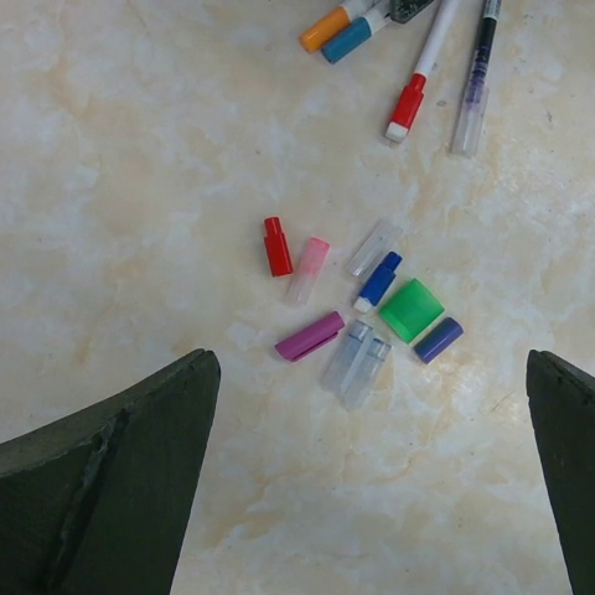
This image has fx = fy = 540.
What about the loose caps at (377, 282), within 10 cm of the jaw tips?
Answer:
no
